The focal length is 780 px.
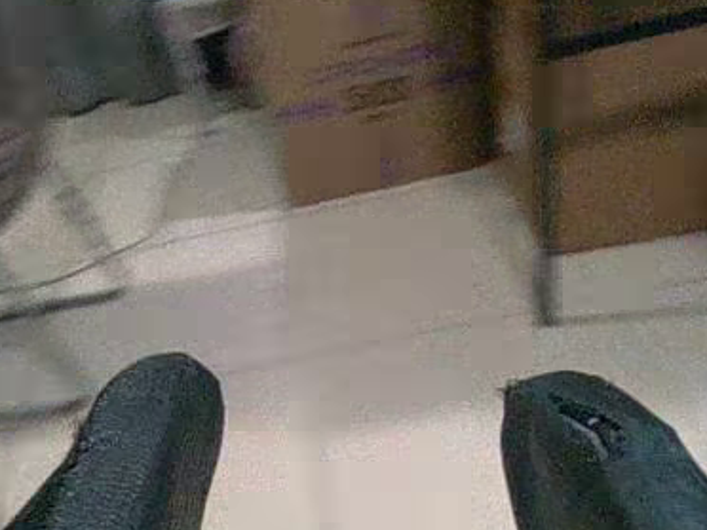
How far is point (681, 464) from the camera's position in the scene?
7.3 cm

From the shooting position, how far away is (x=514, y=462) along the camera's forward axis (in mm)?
95

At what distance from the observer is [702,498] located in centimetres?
6.7

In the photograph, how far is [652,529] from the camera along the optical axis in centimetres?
6.4

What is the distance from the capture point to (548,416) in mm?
86
